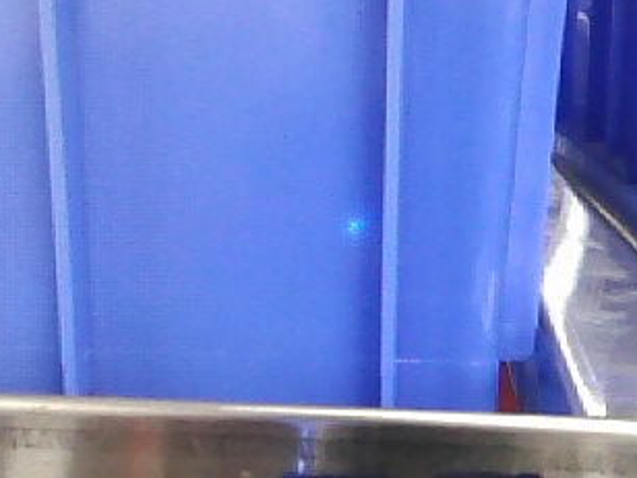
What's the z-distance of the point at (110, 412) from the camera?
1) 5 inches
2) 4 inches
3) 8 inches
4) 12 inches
3)
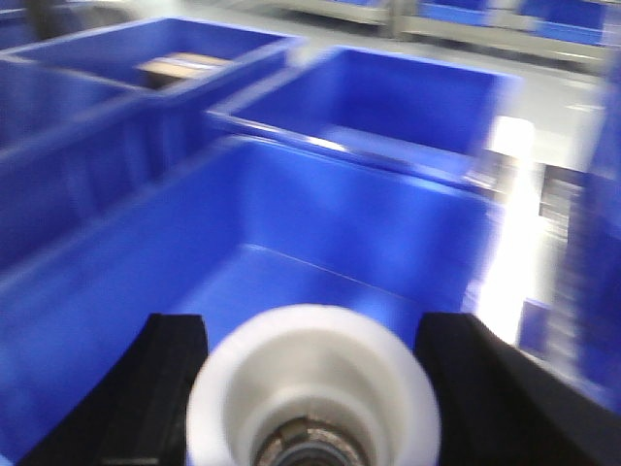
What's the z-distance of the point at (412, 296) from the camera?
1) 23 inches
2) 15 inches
1)
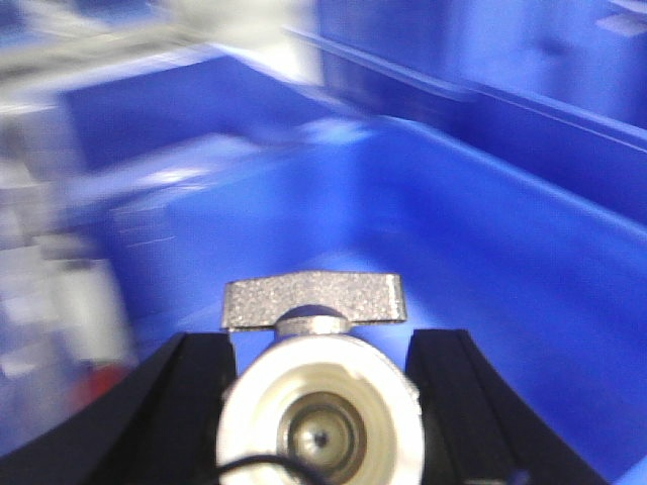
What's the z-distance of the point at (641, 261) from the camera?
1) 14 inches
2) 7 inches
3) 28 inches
1)
